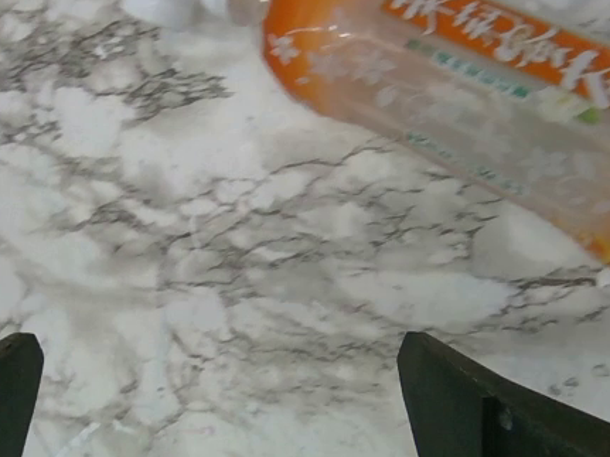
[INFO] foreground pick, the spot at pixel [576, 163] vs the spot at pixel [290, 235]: The spot at pixel [576, 163]
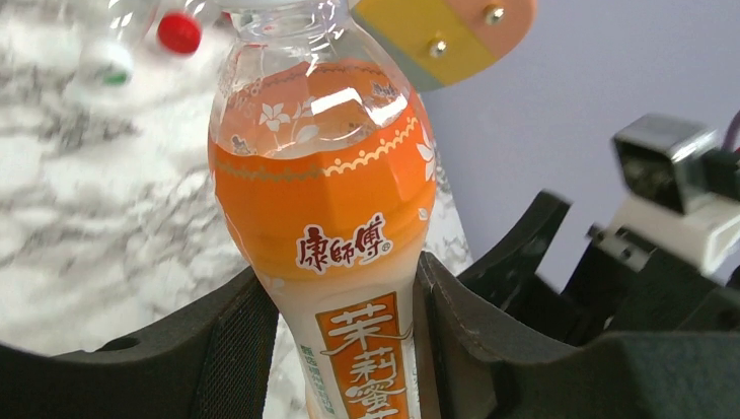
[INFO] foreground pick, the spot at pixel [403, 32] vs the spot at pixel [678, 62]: The spot at pixel [403, 32]
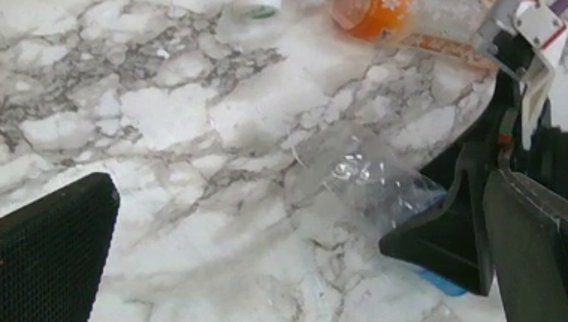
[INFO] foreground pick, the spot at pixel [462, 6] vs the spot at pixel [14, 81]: The spot at pixel [14, 81]
